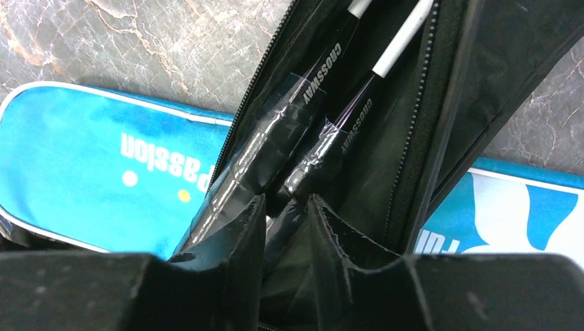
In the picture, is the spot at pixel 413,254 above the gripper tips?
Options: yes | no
no
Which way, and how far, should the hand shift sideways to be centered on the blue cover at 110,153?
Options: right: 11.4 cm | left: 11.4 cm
left: 11.4 cm
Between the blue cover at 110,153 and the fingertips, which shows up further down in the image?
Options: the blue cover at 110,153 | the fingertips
the fingertips
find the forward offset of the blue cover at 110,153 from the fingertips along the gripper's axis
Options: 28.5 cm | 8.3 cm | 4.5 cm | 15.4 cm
4.5 cm
